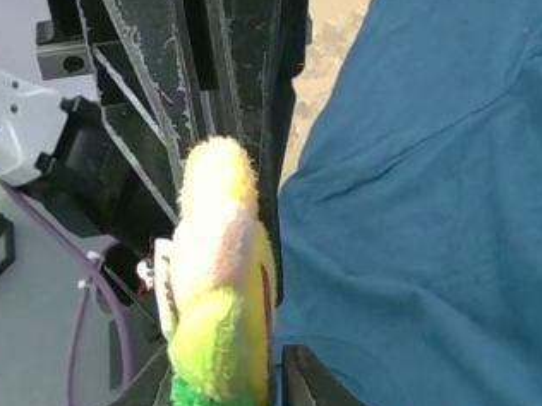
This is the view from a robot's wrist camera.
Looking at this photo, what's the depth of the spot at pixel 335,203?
20.3 inches.

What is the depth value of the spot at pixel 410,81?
Roughly 20.6 inches from the viewpoint.

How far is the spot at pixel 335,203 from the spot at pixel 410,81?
It comes to 4.0 inches.

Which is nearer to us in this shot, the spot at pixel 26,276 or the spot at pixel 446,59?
The spot at pixel 446,59.

